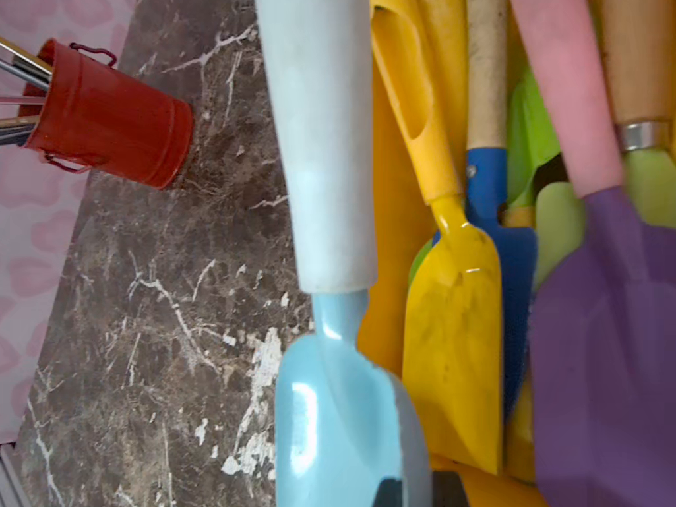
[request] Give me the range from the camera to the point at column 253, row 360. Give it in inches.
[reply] 13.2 in
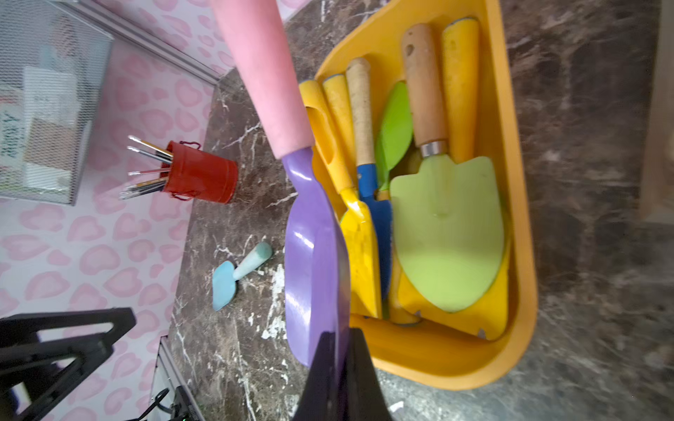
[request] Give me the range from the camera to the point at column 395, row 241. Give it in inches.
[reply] 7.3 in
